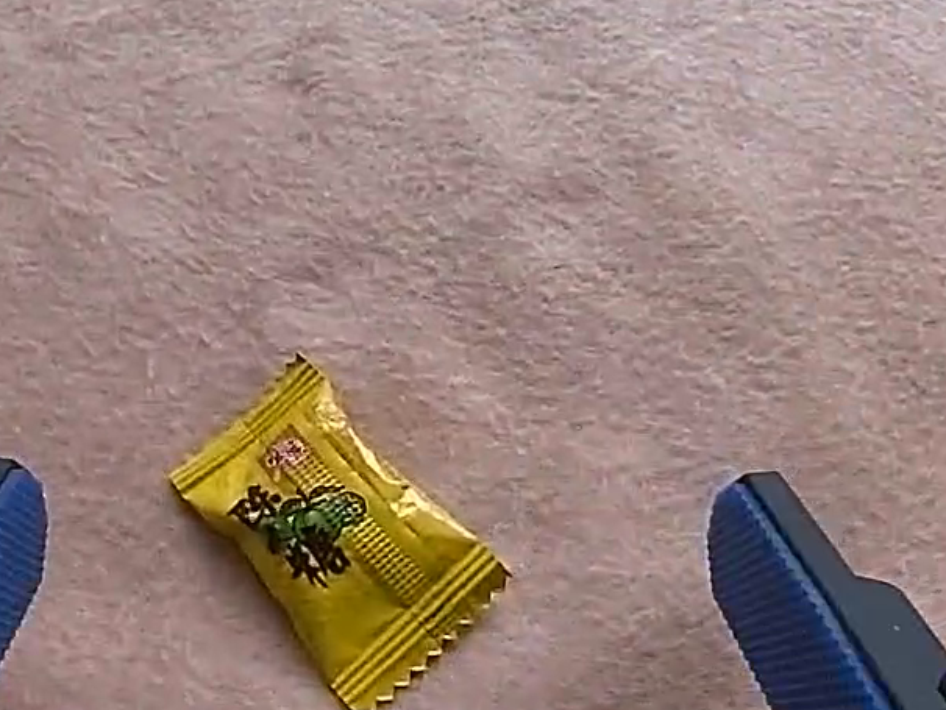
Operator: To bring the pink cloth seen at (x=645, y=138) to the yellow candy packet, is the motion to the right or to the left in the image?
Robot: Left
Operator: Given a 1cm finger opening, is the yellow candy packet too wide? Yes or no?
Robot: Yes
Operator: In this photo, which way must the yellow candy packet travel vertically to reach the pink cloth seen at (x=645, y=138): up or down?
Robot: Up
